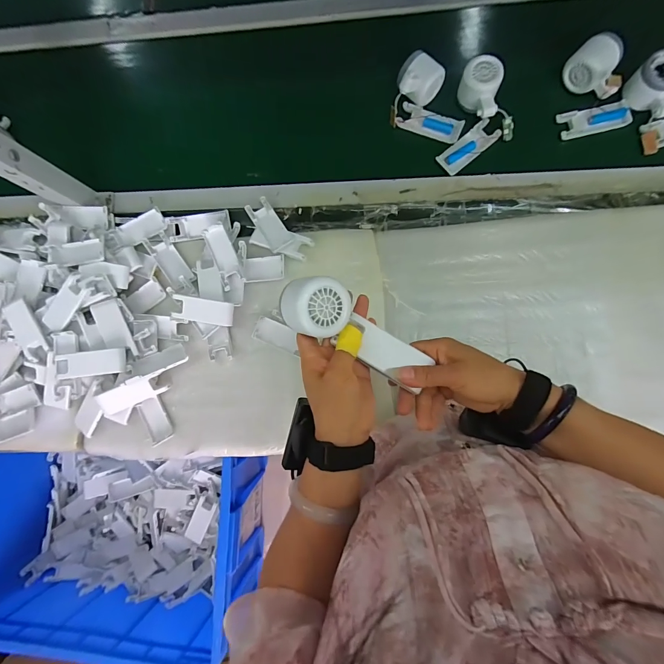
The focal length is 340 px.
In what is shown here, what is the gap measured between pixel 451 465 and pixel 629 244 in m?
0.458

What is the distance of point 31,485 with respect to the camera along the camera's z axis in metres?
0.746

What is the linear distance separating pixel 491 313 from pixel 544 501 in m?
0.343

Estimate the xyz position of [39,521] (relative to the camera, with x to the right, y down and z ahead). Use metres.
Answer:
(-0.647, 0.420, 0.750)

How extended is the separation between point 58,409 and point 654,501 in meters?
0.743

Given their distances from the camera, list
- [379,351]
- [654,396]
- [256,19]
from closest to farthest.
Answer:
[379,351]
[654,396]
[256,19]

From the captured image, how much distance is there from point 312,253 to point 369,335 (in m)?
0.243

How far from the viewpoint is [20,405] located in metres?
0.571

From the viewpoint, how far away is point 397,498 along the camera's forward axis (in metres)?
0.278

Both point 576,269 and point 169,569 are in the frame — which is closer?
point 576,269

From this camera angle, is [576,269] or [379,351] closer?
[379,351]

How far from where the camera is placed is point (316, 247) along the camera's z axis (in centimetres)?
54.4

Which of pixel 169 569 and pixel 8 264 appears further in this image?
pixel 169 569

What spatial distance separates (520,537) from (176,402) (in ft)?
1.646

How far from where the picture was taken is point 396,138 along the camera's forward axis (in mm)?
793

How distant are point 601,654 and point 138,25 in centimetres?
103.3

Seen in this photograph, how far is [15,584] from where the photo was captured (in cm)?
69.9

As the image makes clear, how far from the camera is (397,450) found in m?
0.397

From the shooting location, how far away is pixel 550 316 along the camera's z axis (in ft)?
1.666

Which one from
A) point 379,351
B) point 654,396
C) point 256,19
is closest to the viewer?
point 379,351

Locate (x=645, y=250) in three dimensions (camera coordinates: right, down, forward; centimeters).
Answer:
(45.0, -11.7, 48.7)

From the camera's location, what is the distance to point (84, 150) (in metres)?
0.774

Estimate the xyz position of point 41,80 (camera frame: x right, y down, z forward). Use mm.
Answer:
(-574, -497, 670)
